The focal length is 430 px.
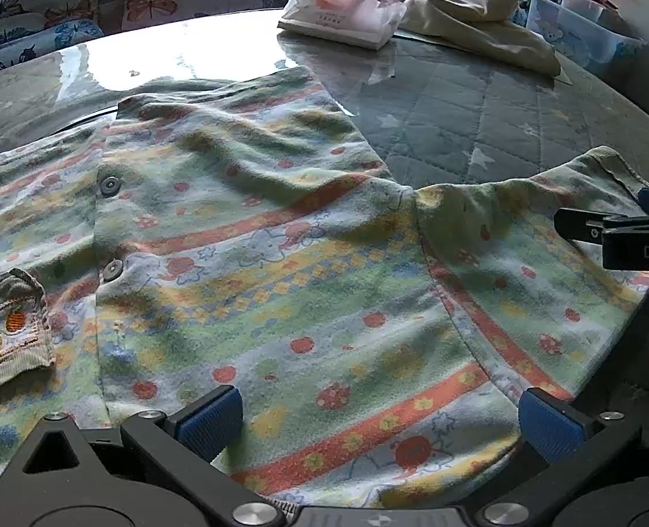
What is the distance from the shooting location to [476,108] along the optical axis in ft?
1.124

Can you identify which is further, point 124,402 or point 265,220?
point 265,220

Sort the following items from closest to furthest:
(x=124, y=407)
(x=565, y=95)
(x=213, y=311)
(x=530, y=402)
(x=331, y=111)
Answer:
(x=530, y=402), (x=124, y=407), (x=213, y=311), (x=331, y=111), (x=565, y=95)

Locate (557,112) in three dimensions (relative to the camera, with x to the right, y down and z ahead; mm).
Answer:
(227, -156, 368)

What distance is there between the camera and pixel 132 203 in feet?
0.745

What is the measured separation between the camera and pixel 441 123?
0.315 metres

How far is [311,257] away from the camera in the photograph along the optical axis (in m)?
0.207

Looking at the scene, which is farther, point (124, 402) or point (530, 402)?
point (124, 402)

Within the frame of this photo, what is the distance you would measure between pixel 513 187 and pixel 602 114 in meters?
0.264

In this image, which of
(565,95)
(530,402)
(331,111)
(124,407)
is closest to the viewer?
(530,402)

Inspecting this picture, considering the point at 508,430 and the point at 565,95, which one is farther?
the point at 565,95

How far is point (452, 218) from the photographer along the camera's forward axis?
21.6cm

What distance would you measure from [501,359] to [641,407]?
0.082 m

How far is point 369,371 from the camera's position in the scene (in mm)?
167

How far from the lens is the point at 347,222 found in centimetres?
22.0

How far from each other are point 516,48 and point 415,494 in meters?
0.498

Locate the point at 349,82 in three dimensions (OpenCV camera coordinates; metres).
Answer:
(0.018, -0.157, 0.352)

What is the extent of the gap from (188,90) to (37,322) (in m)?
0.237

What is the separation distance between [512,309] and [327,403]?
3.99 inches

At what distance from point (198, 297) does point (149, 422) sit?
0.103m

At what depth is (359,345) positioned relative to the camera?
0.575 ft

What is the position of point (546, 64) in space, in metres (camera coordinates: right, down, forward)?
(0.256, -0.244, 0.428)

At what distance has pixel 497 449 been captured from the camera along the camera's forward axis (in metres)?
0.139
